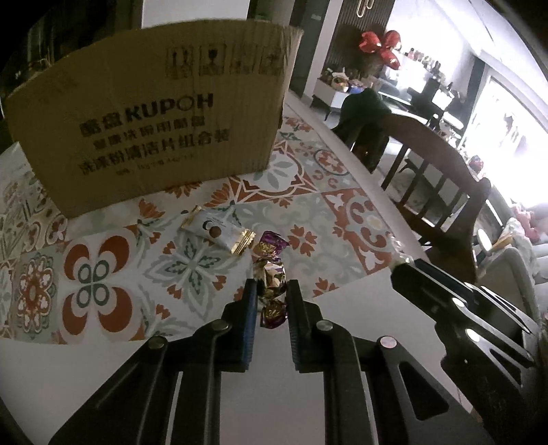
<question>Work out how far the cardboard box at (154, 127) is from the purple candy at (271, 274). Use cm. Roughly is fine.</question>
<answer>Roughly 13 cm</answer>
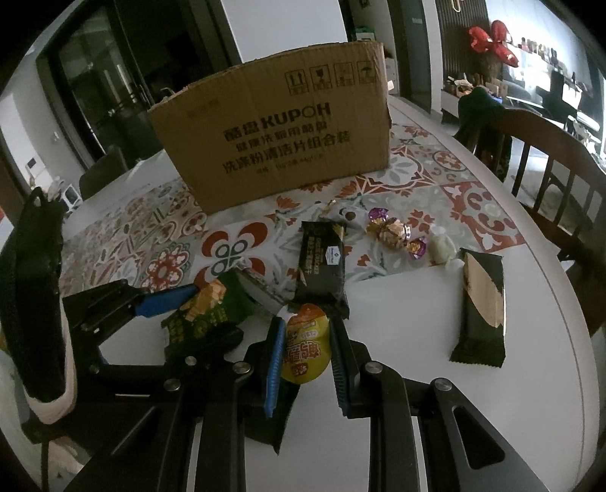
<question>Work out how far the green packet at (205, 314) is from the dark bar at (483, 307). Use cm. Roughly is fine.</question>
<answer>Roughly 20 cm</answer>
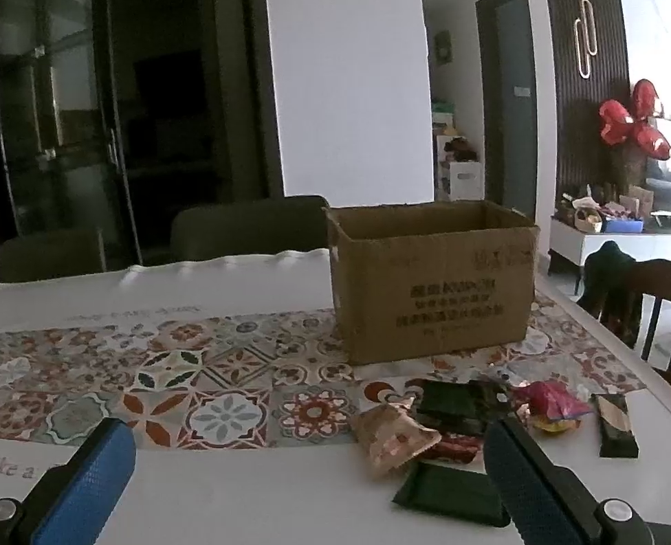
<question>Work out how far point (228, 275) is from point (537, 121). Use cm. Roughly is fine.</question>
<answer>Roughly 263 cm</answer>
